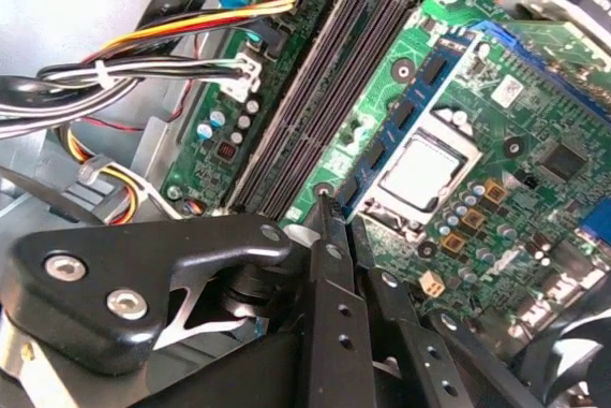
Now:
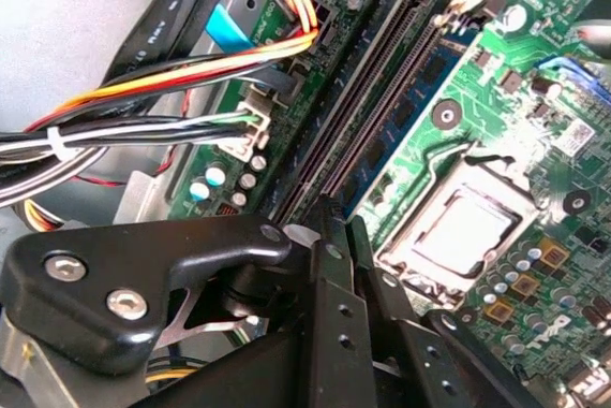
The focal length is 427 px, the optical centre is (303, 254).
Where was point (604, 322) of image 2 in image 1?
[540, 252]
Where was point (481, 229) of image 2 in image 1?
[435, 168]
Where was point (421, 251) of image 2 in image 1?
[386, 187]
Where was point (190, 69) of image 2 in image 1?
[202, 18]
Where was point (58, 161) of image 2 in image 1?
[101, 89]
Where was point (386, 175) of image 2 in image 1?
[355, 121]
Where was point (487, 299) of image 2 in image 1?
[442, 230]
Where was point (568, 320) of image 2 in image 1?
[513, 255]
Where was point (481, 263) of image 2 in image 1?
[436, 199]
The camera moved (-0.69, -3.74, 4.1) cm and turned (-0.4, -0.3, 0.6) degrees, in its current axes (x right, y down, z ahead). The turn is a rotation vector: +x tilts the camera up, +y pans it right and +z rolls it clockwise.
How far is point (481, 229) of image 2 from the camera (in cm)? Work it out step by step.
Same point in image 1: (435, 168)
Lens distortion: small
Without the rotation = (435, 168) rotated by (0.4, 0.3, -0.6) degrees = (437, 163)
Disparity in y = 163 - 229 = -66 px
Pixels from centre = 163 - 254 = -91 px
Depth = (focal length * move down - pixels from centre * move ahead) / disparity = (427 * (-3.74) - (-91) * 4.1) / (-66) = (-1596.98 - (-373.1)) / (-66) = -1223.88 / (-66) = 18.5 cm
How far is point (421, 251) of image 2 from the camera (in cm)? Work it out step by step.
Same point in image 1: (386, 187)
Lens distortion: small
Without the rotation = (386, 187) rotated by (0.4, 0.3, -0.6) degrees = (388, 183)
Disparity in y = 183 - 251 = -68 px
Pixels from centre = 183 - 254 = -71 px
Depth = (focal length * move down - pixels from centre * move ahead) / disparity = (427 * (-3.74) - (-71) * 4.1) / (-68) = (-1596.98 - (-291.1)) / (-68) = -1305.88 / (-68) = 19.2 cm
